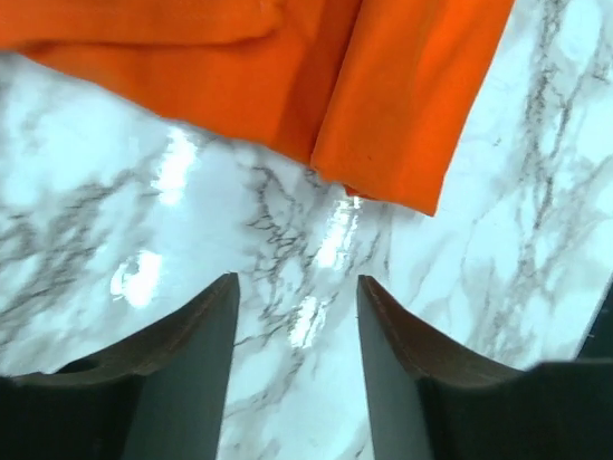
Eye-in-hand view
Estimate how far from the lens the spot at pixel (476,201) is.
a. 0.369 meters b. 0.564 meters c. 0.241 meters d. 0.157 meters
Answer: c. 0.241 meters
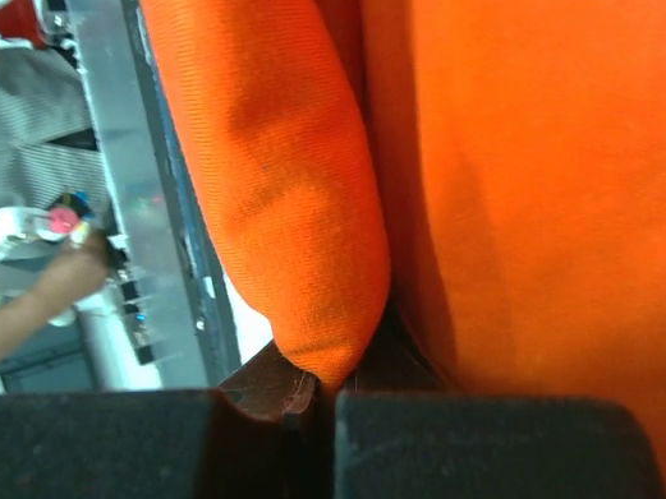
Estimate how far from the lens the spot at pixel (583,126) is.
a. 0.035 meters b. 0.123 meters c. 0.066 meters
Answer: c. 0.066 meters
